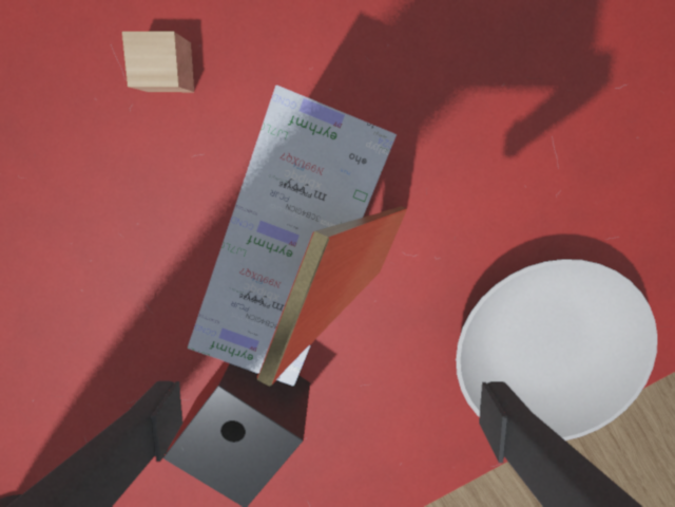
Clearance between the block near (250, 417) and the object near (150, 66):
0.192m
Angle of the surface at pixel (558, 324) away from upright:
90°
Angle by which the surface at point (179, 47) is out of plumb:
1°
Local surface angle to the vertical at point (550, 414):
47°
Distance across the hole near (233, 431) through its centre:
0.017m
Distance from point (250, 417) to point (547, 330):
0.241m
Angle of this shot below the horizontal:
76°
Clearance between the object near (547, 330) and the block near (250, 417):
0.117m
